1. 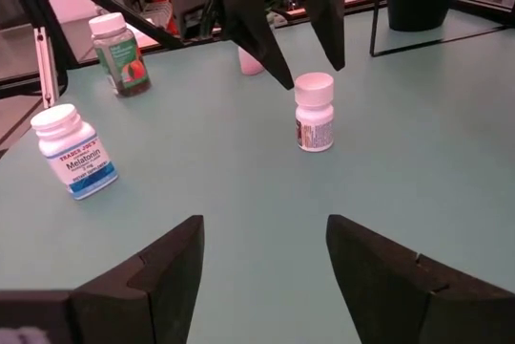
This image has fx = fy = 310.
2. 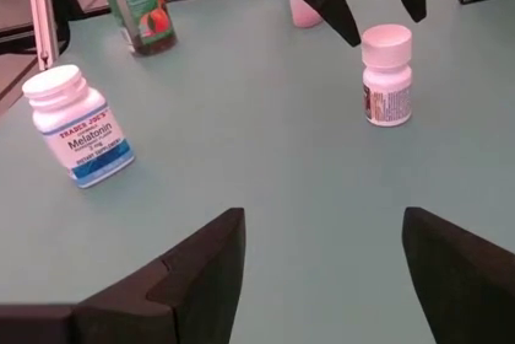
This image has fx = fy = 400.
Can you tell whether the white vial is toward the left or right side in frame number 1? left
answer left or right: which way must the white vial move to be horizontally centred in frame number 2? right
